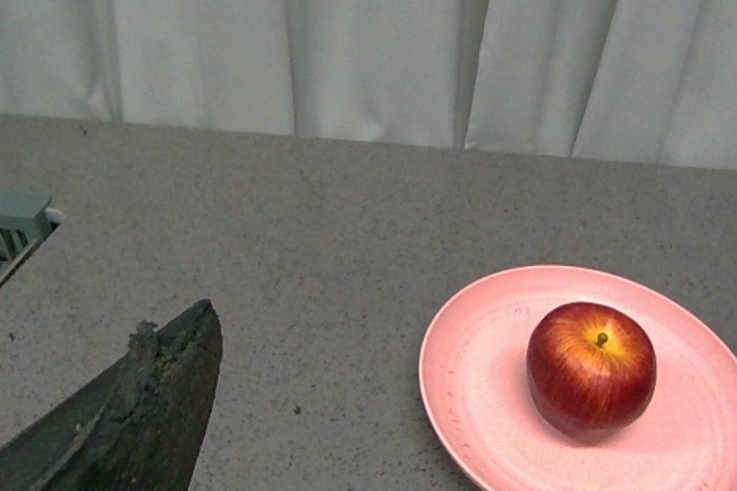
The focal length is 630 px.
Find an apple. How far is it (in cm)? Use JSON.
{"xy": [590, 358], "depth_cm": 37.3}
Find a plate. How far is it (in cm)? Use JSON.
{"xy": [665, 480], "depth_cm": 38.4}
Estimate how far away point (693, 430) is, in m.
0.414
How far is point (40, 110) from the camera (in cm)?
73.8
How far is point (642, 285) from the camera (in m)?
0.551
